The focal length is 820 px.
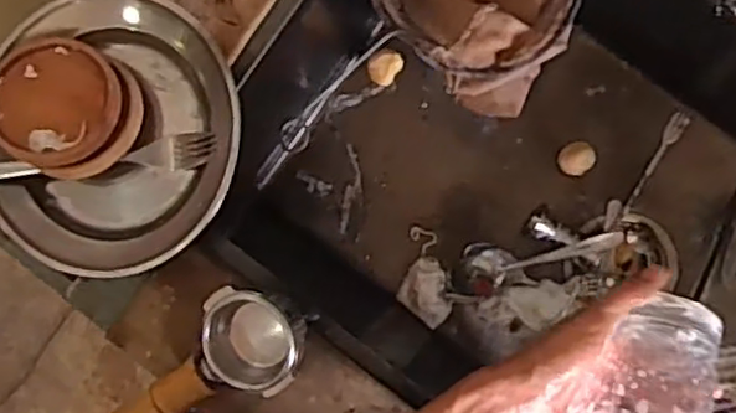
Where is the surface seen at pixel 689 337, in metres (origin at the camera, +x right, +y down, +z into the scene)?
(0.219, 0.090, 0.559)

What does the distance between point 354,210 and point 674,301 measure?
36.8cm

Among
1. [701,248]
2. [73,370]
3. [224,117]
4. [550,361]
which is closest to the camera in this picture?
[550,361]

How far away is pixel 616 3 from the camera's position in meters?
0.810

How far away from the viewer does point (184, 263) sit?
627mm

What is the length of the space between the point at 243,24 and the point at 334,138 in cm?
22.9

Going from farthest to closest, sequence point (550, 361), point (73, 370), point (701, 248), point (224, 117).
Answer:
point (73, 370), point (701, 248), point (224, 117), point (550, 361)

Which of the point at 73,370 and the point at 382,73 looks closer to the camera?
the point at 382,73

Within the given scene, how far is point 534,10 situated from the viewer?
599mm

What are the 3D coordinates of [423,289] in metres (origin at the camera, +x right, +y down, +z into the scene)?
(0.056, 0.084, 0.822)

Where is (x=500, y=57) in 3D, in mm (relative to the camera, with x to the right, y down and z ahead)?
(95, -106, 592)

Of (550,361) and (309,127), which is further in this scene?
(309,127)

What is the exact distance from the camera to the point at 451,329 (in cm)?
82.3

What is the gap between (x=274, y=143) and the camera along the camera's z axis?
2.774ft

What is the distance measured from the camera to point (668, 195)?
809 millimetres

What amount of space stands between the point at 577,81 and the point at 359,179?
23.6 cm

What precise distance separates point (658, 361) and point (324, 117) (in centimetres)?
43.7

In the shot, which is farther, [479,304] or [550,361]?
[479,304]

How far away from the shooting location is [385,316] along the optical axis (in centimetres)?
82.9

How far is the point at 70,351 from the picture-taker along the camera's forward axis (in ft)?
5.581

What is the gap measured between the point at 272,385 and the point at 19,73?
0.302 meters

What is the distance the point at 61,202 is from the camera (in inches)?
25.42

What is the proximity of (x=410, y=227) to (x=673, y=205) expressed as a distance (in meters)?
0.259
